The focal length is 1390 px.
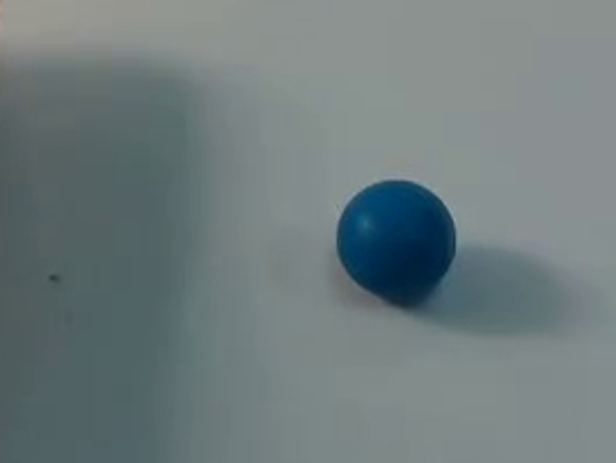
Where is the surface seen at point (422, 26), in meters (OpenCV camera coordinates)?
(0.052, -0.093, 0.659)

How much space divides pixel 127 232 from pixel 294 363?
9.5 cm

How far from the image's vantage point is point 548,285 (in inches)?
21.26

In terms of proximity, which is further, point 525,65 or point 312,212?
point 525,65

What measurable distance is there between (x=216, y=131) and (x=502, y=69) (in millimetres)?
133

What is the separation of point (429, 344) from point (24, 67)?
0.236 meters

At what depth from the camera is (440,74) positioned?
632 mm

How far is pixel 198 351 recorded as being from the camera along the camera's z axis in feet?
1.677

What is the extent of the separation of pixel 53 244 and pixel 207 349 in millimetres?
83

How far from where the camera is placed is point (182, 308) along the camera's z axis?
526 mm

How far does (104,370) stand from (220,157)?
0.125 m

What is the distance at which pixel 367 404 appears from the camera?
1.624 feet

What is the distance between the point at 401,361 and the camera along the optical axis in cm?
51.0

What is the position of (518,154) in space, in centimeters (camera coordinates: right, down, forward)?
(8.7, -3.1, 59.4)

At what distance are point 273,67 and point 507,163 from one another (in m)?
0.116

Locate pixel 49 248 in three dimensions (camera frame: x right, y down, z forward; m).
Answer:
(-0.102, 0.006, 0.547)

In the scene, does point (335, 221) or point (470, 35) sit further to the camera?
point (470, 35)

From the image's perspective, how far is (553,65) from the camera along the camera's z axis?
63.8 cm

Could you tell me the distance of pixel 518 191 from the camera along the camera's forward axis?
57.8 cm

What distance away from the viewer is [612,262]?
1.805ft
